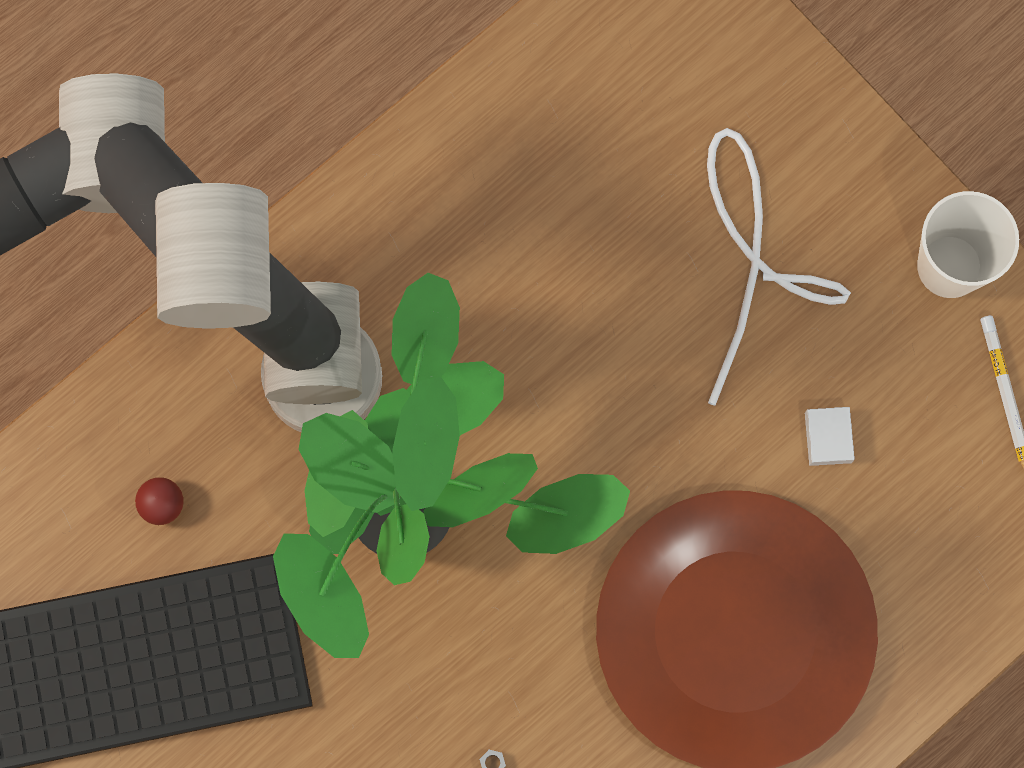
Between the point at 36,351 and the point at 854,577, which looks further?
the point at 36,351

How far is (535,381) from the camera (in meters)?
2.134

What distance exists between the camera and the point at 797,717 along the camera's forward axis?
206.9cm

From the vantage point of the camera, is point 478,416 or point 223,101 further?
point 223,101

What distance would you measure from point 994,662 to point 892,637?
0.087 m

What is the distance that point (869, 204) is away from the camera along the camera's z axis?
85.34 inches

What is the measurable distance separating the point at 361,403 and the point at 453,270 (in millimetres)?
149

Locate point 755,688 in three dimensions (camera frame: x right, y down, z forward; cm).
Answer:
(20.2, 25.2, 208.0)

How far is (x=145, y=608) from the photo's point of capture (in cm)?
207.5

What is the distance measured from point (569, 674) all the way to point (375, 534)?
20.6cm

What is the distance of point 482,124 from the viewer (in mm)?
2179

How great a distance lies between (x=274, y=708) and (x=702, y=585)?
0.369 metres

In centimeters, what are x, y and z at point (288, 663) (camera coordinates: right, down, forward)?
(-18.4, 23.0, 206.7)

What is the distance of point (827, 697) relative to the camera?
207.1cm

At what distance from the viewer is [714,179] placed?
85.19 inches

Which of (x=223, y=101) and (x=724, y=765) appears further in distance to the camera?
(x=223, y=101)

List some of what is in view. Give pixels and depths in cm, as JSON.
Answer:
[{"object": "plate", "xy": [736, 630], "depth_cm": 208.9}]

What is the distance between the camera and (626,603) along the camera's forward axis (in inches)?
82.07
